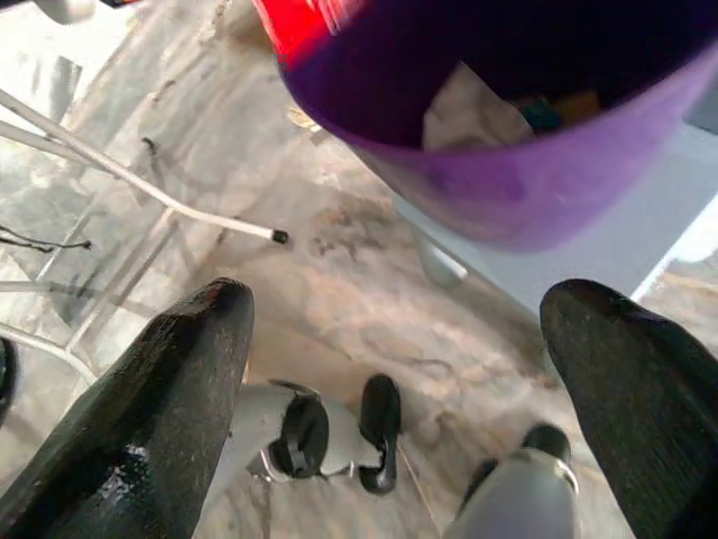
shallower of the surface at 368,216 and the surface at 160,168:
The surface at 368,216
the surface at 283,135 z distance from camera:
105.4 cm
camera range to the surface at 511,265:
51.5 cm
the surface at 131,262 depth value:
114.9 cm
lens-to-surface at 83,327 distance:
116.4 cm
distance from camera to the surface at 436,85:
47.0 cm
range the surface at 131,262 to the surface at 368,216:
64.9 cm
